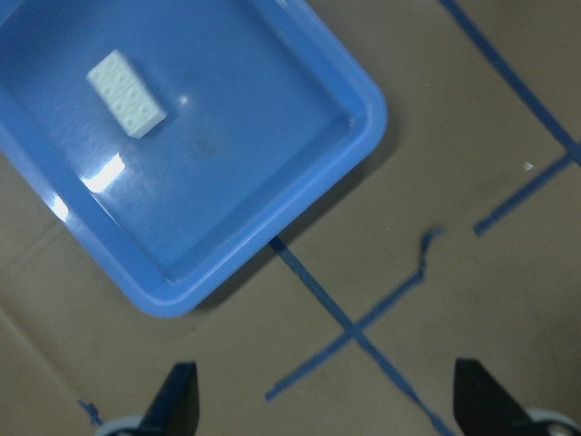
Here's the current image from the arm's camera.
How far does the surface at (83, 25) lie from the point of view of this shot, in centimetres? 37.1 centimetres.
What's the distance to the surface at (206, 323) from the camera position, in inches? 14.8 inches.
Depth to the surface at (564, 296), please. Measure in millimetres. 353 millimetres.
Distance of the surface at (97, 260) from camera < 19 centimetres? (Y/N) N.
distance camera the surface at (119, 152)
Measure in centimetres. 37.4 centimetres.
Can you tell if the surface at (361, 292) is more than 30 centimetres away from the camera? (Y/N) Y.
